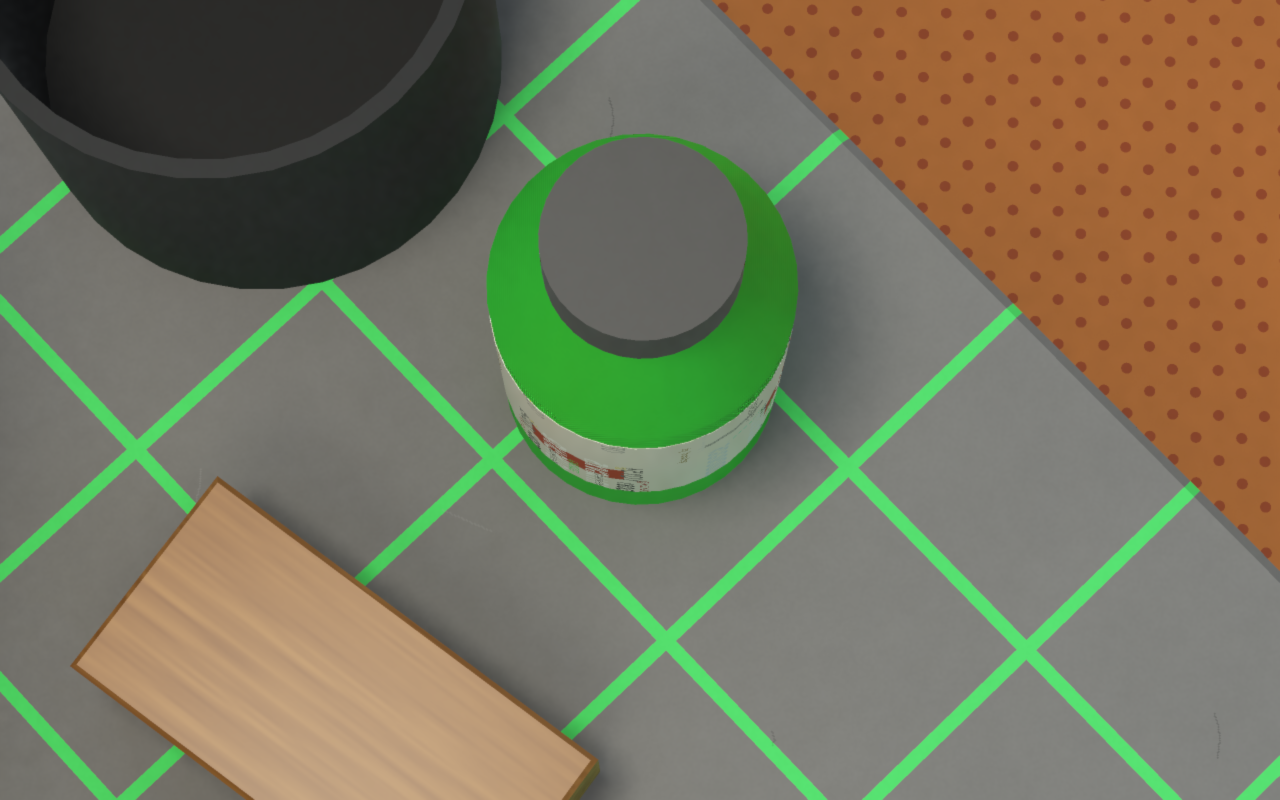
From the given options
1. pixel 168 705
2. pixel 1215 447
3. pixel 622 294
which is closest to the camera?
pixel 622 294

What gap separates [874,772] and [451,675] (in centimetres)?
7.8

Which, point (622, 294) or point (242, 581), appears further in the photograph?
point (242, 581)

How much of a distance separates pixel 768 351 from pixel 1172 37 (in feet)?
3.250

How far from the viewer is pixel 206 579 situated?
0.488 metres

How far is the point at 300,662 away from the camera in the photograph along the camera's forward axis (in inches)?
19.11

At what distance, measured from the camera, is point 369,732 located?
1.586 feet

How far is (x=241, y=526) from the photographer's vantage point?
1.606 feet

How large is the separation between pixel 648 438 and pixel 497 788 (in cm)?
6.6

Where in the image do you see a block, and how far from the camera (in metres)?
(311,677), 0.485 metres

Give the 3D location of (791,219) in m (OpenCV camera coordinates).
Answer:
(0.027, -0.032, 0.531)

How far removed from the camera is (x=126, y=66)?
1.745ft

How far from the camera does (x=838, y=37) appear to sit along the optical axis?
55.33 inches

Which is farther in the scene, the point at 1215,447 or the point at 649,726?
the point at 1215,447

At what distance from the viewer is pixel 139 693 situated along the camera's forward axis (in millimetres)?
484

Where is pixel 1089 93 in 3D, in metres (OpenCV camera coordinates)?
(0.209, -0.142, 1.401)

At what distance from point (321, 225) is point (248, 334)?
1.62 inches

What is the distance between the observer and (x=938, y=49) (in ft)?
4.608
